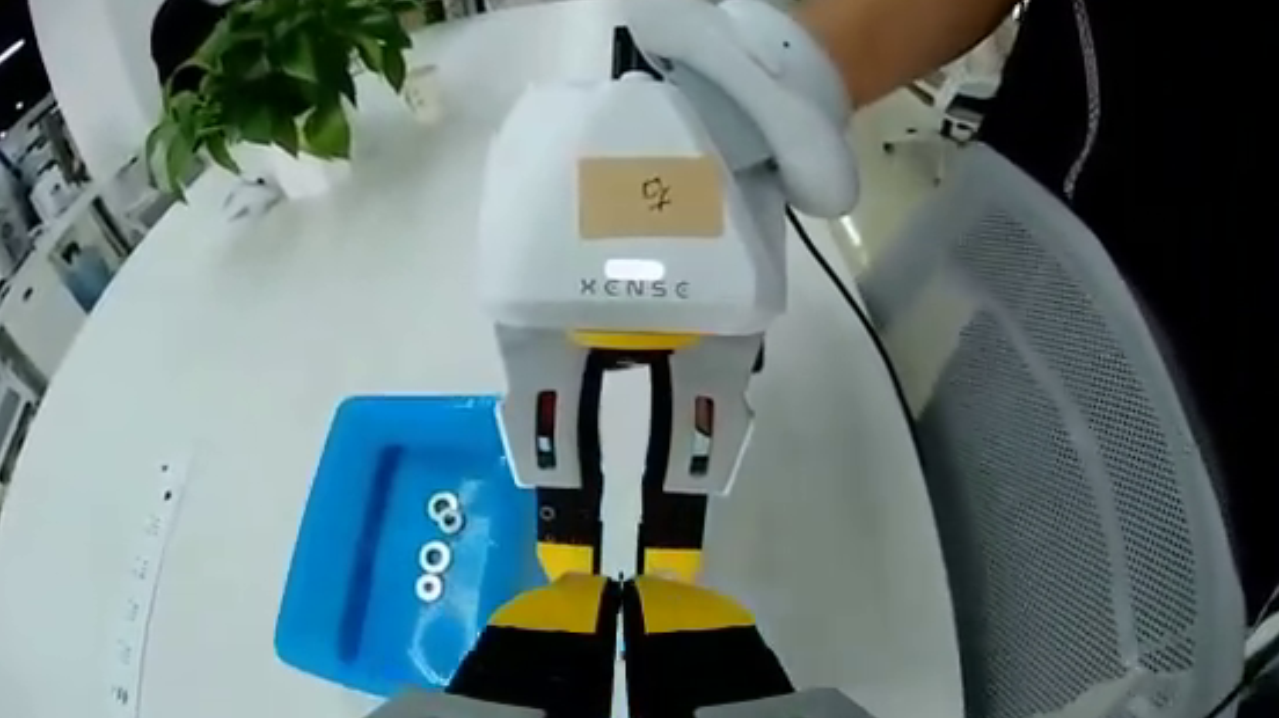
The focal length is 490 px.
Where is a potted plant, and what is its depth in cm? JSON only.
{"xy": [265, 110], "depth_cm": 37.7}
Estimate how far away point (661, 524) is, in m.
0.164
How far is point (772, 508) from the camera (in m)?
0.264
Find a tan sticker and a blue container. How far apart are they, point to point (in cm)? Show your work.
Tan sticker: pixel (636, 198), depth ~ 8.3 cm
Blue container: pixel (357, 626), depth ~ 22.5 cm
Gap in the image plane ~ 24.1 cm
Depth gap = 22.5 - 8.3 = 14.2 cm
Total distance = sqrt(gap in the image plane**2 + depth gap**2) = sqrt(24.1**2 + 14.2**2) = 28.0 cm
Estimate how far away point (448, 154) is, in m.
0.576
